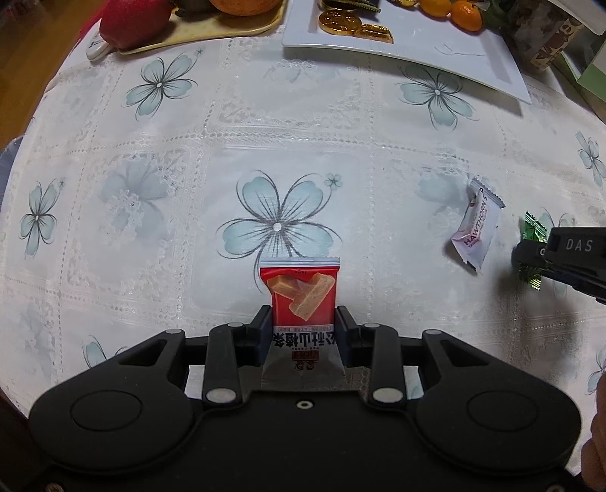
- If I'm looking through this camera, how far away is the surface at (324, 294)?
- The surface at (324, 294) has a depth from the camera of 14.3 cm.
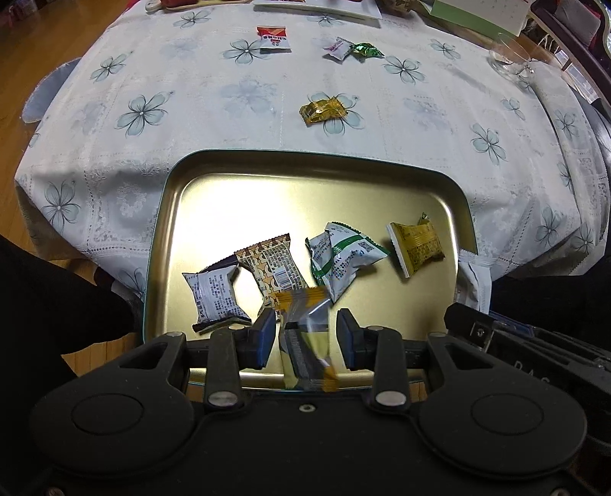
- If I'm looking through this camera, how far away is the surface at (340, 215)?
- The surface at (340, 215) has a depth from the camera of 28.3 cm.
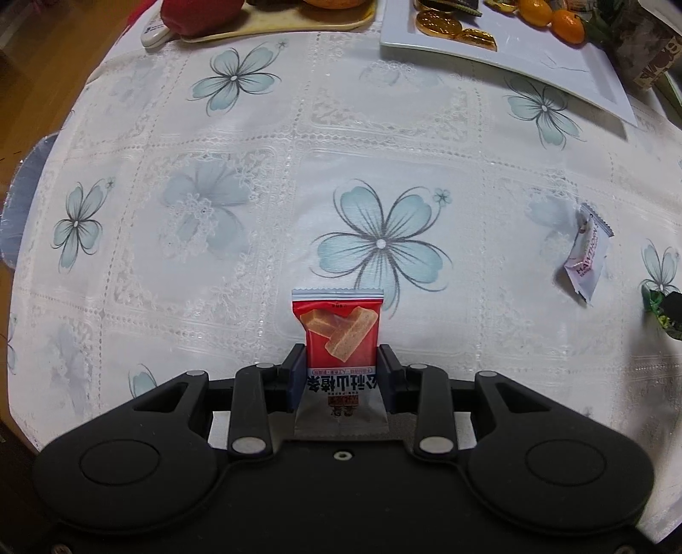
- If I'm looking through this camera, how far away is the surface at (396, 403)?
- The surface at (396, 403) has a depth from the camera of 10.4 cm.
